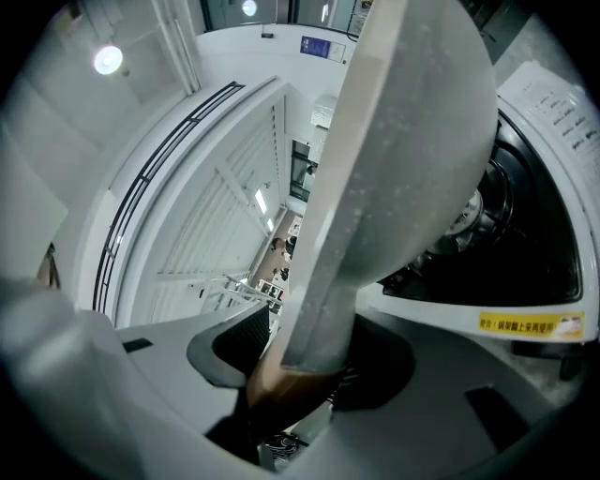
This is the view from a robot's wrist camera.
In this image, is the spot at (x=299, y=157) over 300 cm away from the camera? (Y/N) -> Y
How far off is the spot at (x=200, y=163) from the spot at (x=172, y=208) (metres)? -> roughly 0.587 m
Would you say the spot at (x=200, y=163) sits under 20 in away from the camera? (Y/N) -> N
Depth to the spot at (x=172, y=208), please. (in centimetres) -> roughly 121.1 cm
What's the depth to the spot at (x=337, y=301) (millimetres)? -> roughly 99 mm
